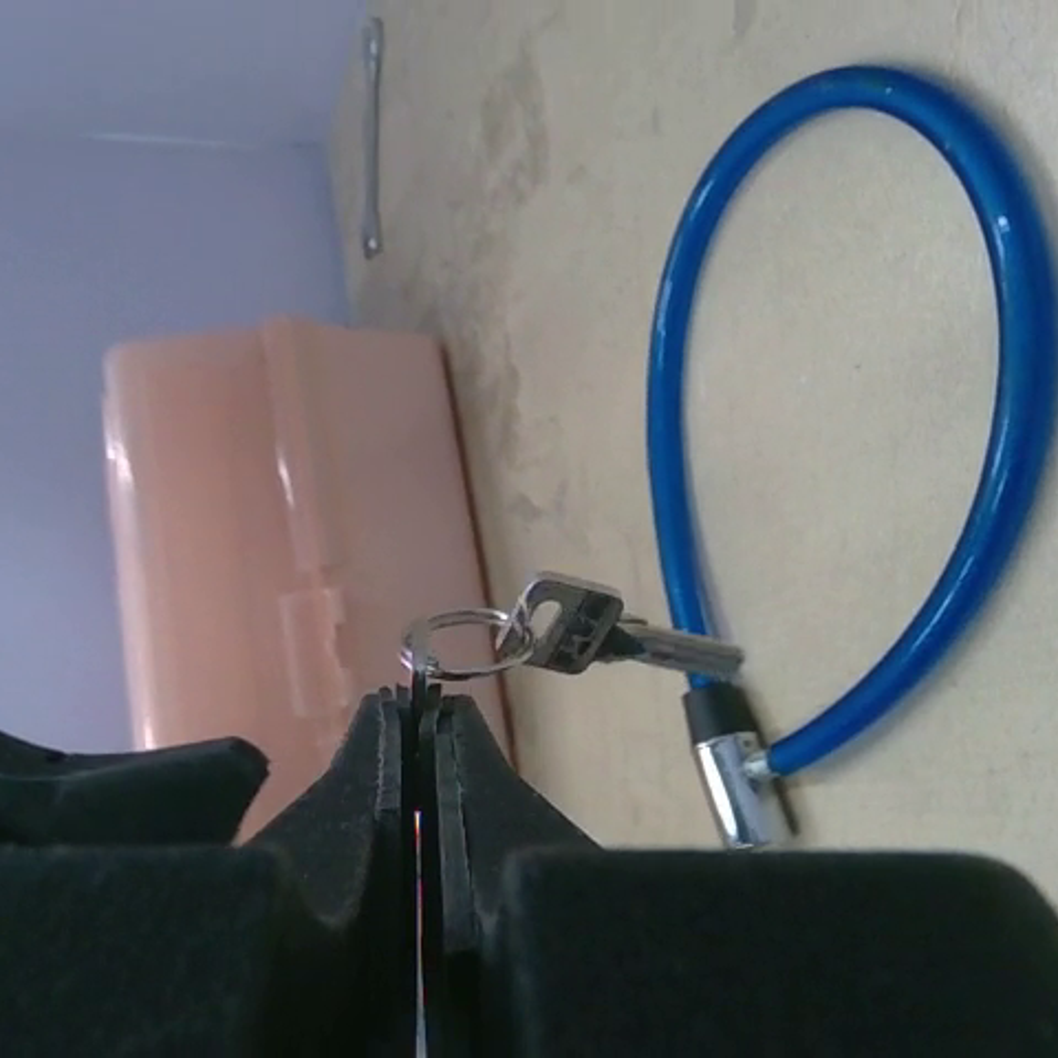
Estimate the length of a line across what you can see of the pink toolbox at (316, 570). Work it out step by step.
True size ≈ 21.3 cm
Endpoints: (120, 591), (478, 553)
Size in pixels = √((478 - 120)² + (591 - 553)²) = 360 px
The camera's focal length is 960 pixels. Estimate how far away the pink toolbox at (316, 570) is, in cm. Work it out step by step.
Distance = focal length · true size / size in pixels = 960 · 21.3 / 360 = 56.8 cm
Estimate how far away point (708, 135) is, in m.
0.354
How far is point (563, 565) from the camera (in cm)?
49.9
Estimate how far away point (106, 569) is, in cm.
77.3
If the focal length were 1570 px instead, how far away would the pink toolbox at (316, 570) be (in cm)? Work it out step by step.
Distance = focal length · true size / size in pixels = 1570 · 21.3 / 360 = 92.9 cm
